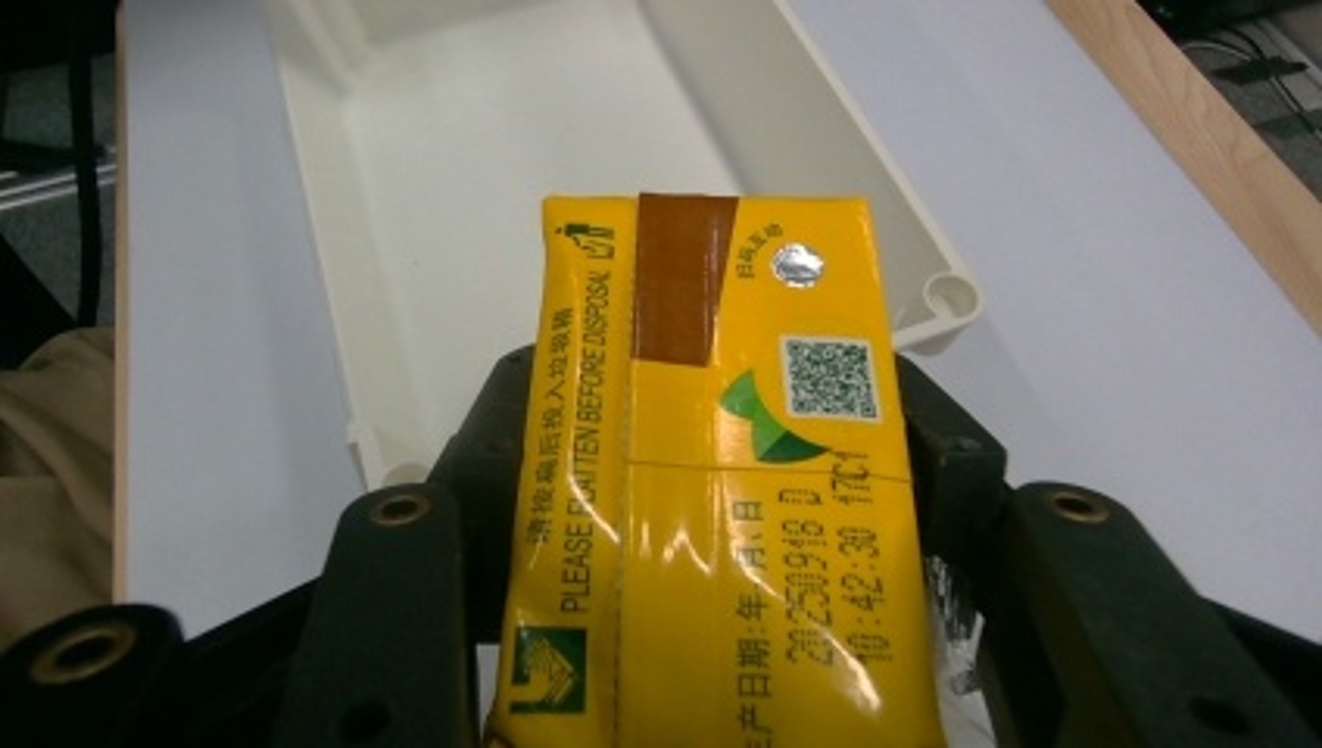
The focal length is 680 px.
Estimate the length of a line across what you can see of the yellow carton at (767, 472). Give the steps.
True span ≈ 4.2 cm
Endpoints: (525, 472), (905, 472)
Span in pixels = 905 − 525 = 380 px
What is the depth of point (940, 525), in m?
0.08
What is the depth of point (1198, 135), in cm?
35.1
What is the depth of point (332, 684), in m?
0.05
